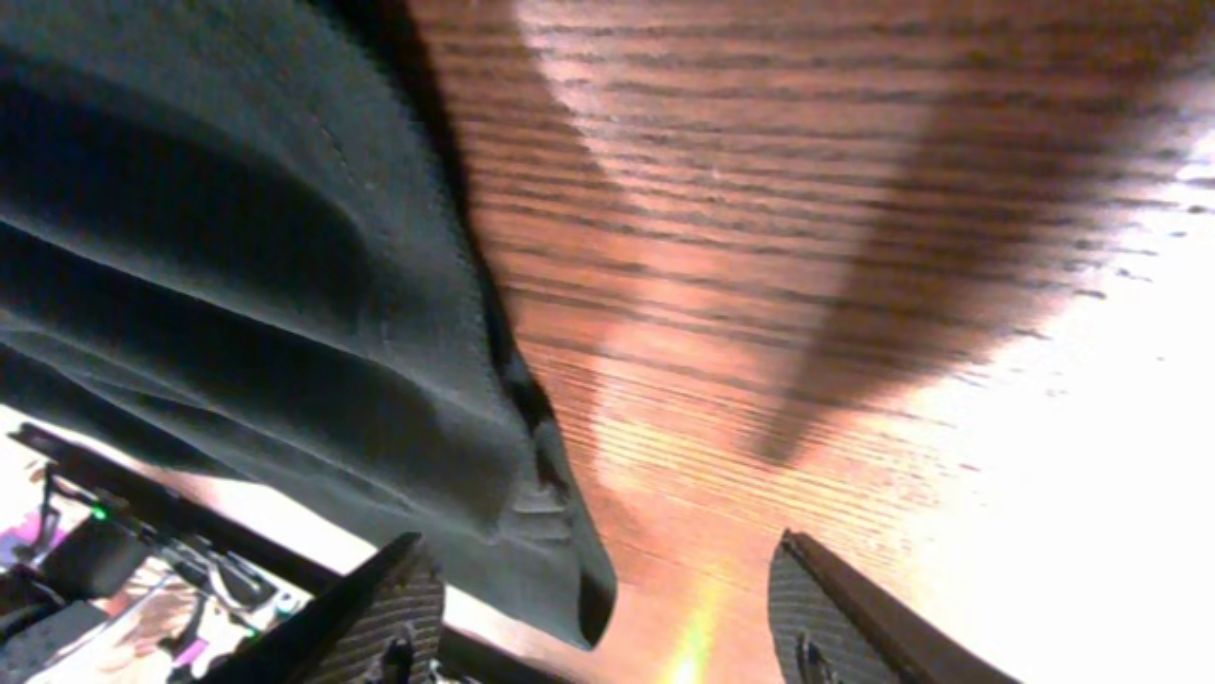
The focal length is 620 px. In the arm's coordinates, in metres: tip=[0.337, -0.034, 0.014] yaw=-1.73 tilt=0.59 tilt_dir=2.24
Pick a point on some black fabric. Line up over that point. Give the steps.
Black fabric: at (166, 234)
Spot straight below the gripper: (660, 436)
Offset right in the picture ≈ -0.079 m
Offset up in the picture ≈ 0.032 m
Picture right, in the arm's axes = (cos(yaw), sin(yaw)) = (cos(-1.73), sin(-1.73)) = (-0.159, -0.987)
Picture up, in the arm's axes = (-sin(yaw), cos(yaw)) = (0.987, -0.159)
Move = offset right × picture right + offset up × picture up = -0.079 × (-0.159, -0.987) + 0.032 × (0.987, -0.159) = (0.044, 0.073) m
Target = tip + move = (0.337, -0.034) + (0.044, 0.073) = (0.381, 0.039) m
Distance to move = √(0.044² + 0.073²) = 0.085 m
Lined up to begin with (within 0.02 m)? 0.085 ≥ 0.02, so no
